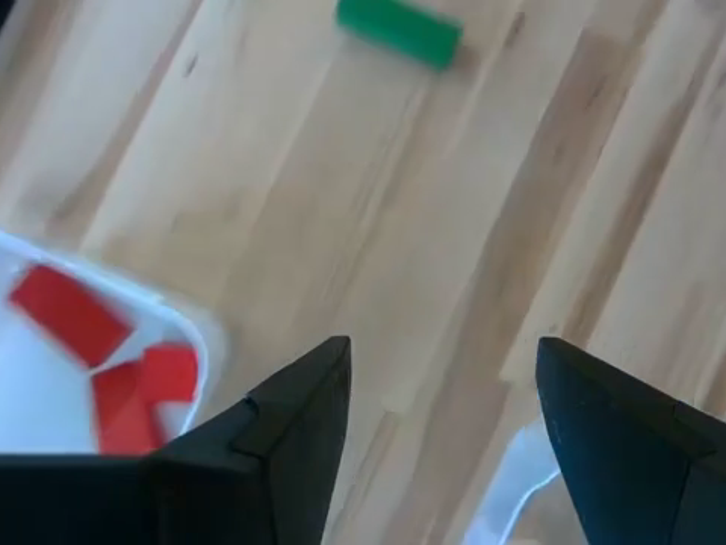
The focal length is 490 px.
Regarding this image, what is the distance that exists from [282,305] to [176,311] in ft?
0.210

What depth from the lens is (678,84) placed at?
306 millimetres

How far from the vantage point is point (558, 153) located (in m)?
0.307

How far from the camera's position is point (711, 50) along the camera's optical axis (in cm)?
30.6

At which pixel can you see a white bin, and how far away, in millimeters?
(11, 395), 307 millimeters

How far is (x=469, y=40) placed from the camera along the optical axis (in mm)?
310

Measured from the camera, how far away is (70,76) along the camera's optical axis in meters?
0.313

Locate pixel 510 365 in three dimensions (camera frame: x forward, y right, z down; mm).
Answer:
(305, 94, 59)

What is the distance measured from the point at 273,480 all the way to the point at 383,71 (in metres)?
0.293

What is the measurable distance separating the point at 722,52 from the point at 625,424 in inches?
13.98

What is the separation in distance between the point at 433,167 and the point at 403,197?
1.08 inches

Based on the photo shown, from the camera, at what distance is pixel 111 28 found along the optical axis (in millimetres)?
314

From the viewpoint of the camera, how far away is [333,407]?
90 millimetres

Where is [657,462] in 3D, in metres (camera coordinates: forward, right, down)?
(0.062, 0.039, 0.025)

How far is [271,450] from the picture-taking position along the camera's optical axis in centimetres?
6.2
